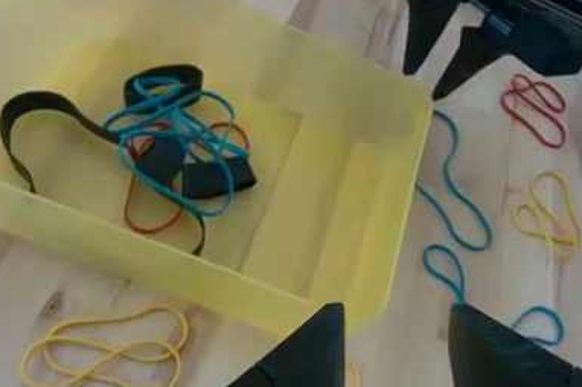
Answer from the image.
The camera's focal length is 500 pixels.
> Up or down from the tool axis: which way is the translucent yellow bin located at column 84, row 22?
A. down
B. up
B. up
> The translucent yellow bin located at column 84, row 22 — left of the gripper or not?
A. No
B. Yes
B. Yes
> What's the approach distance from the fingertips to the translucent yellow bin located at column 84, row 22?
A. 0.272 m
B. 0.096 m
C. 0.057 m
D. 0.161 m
A. 0.272 m
